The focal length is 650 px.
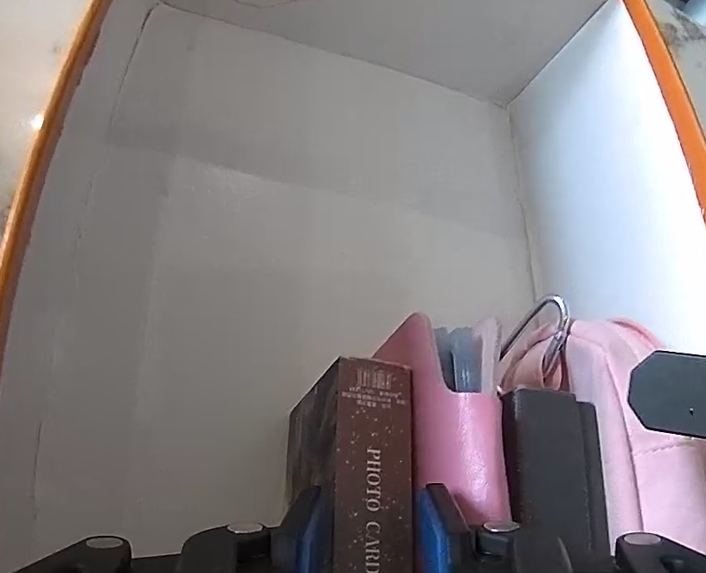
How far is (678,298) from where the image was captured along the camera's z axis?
0.216 m

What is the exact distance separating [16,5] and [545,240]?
0.287 meters

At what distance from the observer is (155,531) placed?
0.193 m

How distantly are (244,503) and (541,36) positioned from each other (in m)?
0.264

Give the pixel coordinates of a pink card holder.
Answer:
(465, 427)

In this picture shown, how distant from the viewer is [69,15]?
0.905ft

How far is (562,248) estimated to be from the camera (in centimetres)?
29.3

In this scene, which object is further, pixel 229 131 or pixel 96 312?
pixel 229 131

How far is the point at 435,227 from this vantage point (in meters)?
0.303

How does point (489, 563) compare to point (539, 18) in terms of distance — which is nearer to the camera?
point (489, 563)

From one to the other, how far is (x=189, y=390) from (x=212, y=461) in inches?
1.04

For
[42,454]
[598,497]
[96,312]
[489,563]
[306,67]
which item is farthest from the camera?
[306,67]

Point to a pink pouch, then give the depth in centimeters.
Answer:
(664, 478), 16.7 centimeters

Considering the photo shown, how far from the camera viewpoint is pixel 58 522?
0.592ft

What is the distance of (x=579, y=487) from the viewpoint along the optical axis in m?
0.160

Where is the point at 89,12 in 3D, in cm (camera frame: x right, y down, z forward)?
(-6.2, -6.6, 13.6)

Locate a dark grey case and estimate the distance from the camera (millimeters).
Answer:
(549, 461), 160 millimeters

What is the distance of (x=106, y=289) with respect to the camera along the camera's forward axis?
22.4 cm

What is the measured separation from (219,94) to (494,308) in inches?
6.36

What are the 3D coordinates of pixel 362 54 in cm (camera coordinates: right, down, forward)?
(0.4, -12.3, 33.0)

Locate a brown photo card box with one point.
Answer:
(372, 505)
